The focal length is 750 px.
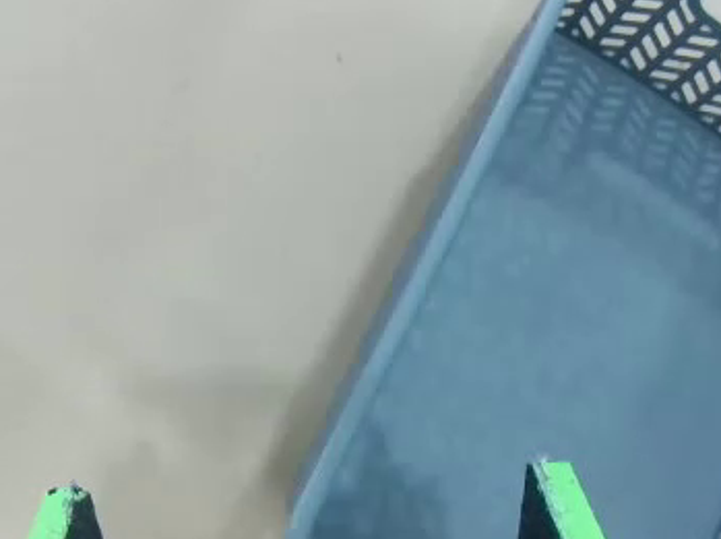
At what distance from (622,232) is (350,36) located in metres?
0.16

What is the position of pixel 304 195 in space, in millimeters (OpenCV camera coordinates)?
(-25, -33, 334)

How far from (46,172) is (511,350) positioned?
0.22m

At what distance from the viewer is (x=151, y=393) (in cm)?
30.3

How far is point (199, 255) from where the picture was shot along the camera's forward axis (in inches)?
12.57

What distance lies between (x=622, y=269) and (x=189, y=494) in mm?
226

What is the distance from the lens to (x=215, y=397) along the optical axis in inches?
12.09

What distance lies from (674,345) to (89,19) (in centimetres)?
32.5

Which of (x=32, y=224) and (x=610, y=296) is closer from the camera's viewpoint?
(x=32, y=224)

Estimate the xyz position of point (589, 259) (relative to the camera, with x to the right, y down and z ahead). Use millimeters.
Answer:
(110, -6, 350)

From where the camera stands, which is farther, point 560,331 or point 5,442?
point 560,331

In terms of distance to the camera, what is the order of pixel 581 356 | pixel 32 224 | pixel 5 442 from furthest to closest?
pixel 581 356 > pixel 32 224 > pixel 5 442

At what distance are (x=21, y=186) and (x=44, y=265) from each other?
39mm

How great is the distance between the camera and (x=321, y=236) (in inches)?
13.04

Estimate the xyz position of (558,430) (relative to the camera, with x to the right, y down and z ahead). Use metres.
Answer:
(0.090, 0.072, 0.328)

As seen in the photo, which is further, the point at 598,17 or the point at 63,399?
the point at 598,17

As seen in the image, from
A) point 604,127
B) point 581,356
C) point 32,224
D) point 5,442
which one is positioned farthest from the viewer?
point 604,127

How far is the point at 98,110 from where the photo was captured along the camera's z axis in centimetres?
32.6

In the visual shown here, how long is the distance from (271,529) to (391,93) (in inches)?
8.10

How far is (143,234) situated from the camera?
31.7cm

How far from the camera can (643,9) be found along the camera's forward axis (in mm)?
333

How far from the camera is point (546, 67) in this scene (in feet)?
1.21

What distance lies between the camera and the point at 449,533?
1.014 feet
